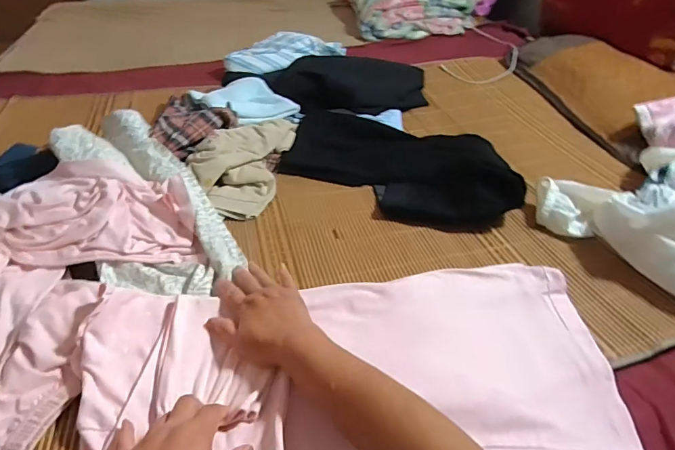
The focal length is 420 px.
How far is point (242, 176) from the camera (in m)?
0.786
